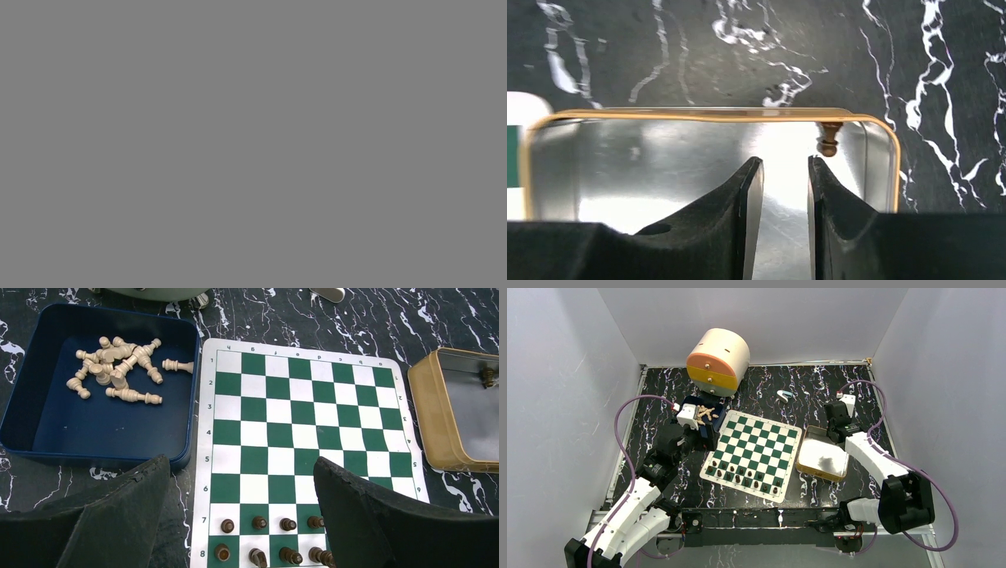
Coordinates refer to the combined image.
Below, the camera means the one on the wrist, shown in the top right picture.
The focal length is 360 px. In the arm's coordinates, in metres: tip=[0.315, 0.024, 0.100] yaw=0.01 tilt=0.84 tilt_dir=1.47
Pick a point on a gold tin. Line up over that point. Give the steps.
Gold tin: pixel (700, 117)
Spot straight below the gripper: (771, 145)
Error right in the picture ≈ -0.038 m
Error up in the picture ≈ 0.019 m
Picture right, in the arm's axes = (cos(yaw), sin(yaw)) = (cos(0.01), sin(0.01)) = (1.000, 0.010)
Picture up, in the arm's axes = (-sin(yaw), cos(yaw)) = (-0.010, 1.000)
Move = error right × picture right + error up × picture up = -0.038 × (1.000, 0.010) + 0.019 × (-0.010, 1.000) = (-0.038, 0.019) m
Target = tip + move = (0.315, 0.024) + (-0.038, 0.019) = (0.277, 0.043) m
Distance to move = √((-0.038)² + 0.019²) = 0.042 m
Already lined up (within 0.02 m)? 0.042 ≥ 0.02, so no
